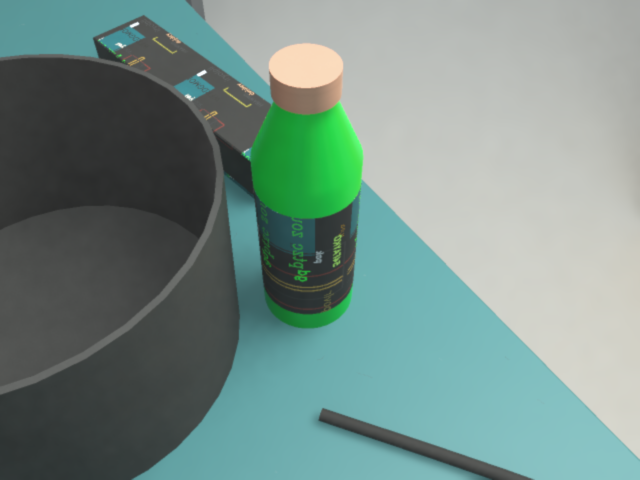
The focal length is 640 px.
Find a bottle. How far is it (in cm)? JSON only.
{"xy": [307, 189], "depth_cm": 27.6}
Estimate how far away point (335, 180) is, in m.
0.278
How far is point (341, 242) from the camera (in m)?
0.312
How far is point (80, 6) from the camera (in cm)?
57.6
